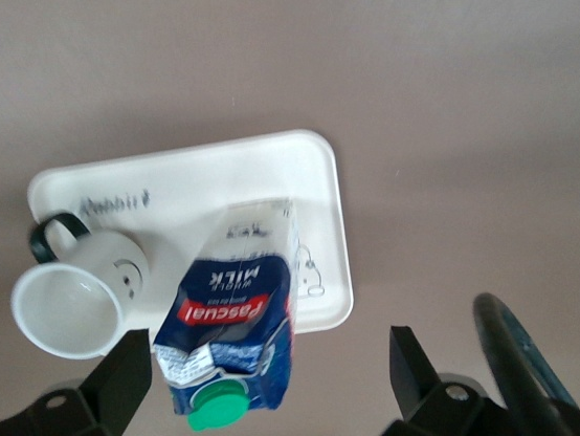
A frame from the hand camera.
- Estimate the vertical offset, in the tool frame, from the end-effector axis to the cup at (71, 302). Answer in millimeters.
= 73 down
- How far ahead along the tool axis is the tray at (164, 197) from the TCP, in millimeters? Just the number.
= 242
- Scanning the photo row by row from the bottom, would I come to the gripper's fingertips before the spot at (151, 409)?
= no
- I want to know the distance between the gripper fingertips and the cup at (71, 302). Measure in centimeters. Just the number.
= 29.5
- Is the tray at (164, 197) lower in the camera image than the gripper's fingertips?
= no
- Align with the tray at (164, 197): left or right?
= left
